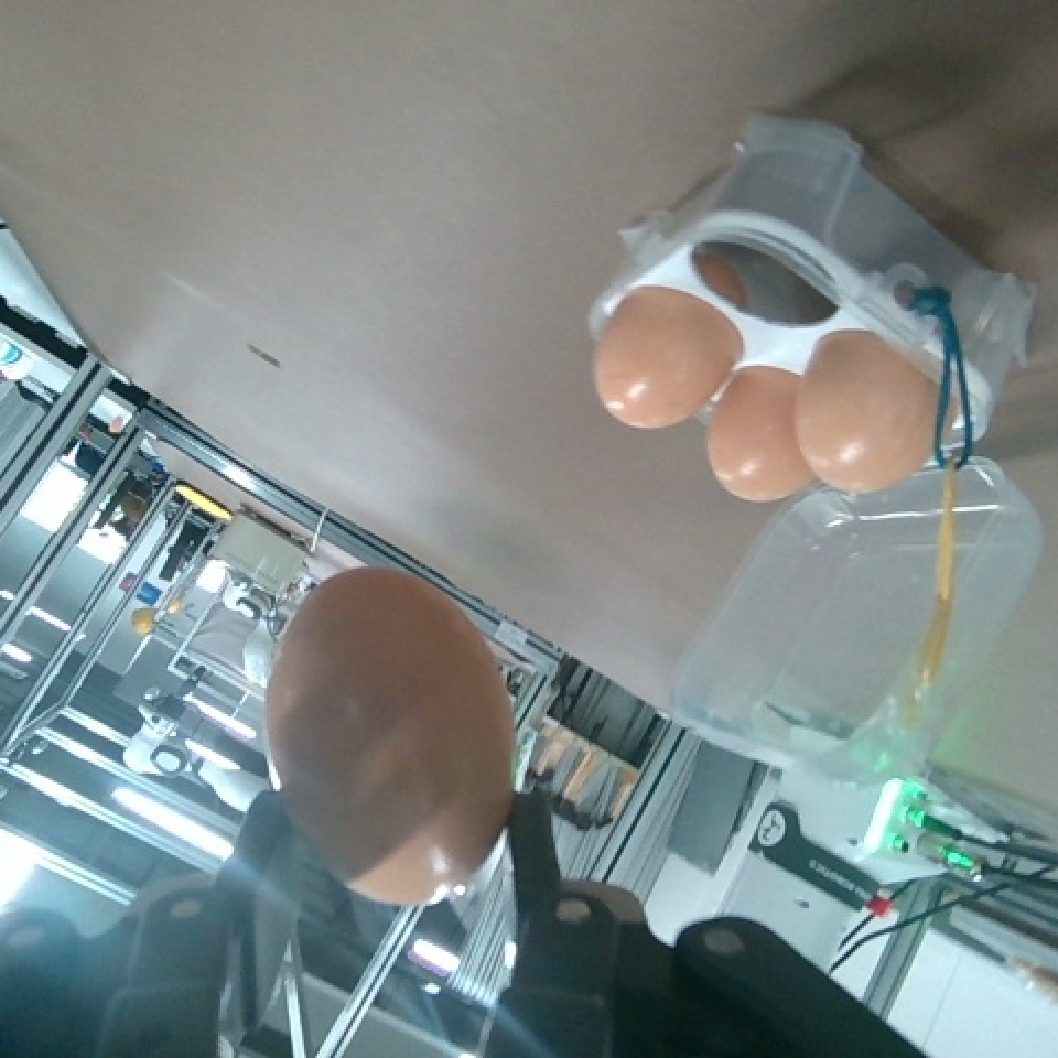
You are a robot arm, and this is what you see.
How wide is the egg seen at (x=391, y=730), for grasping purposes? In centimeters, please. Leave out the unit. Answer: 4.4
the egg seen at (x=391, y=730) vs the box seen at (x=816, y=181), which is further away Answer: box
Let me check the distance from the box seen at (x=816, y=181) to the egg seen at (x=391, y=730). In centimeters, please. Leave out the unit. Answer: 17.2
